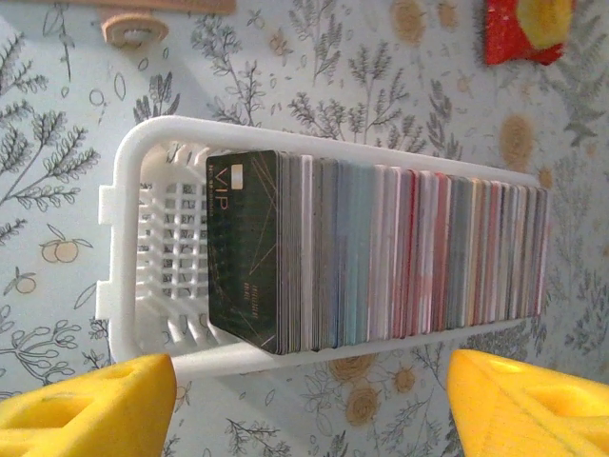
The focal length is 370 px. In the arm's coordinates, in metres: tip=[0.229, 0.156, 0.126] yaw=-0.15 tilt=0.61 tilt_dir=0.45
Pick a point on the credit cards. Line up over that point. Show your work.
Credit cards: at (409, 252)
Spot straight below the gripper: (199, 280)
Offset right in the image ≈ 0.089 m
Offset up in the image ≈ 0.012 m
Image right, in the arm's axes = (cos(yaw), sin(yaw)) = (cos(-0.15), sin(-0.15)) = (0.989, -0.149)
Image up, in the arm's axes = (-sin(yaw), cos(yaw)) = (0.149, 0.989)
Move = offset right × image right + offset up × image up = 0.089 × (0.989, -0.149) + 0.012 × (0.149, 0.989) = (0.090, -0.001) m
New position = tip + move = (0.229, 0.156) + (0.090, -0.001) = (0.319, 0.155) m
Distance to move = √(0.090² + (-0.001)²) = 0.090 m
Already lined up (within 0.02 m)? 0.090 ≥ 0.02, so no
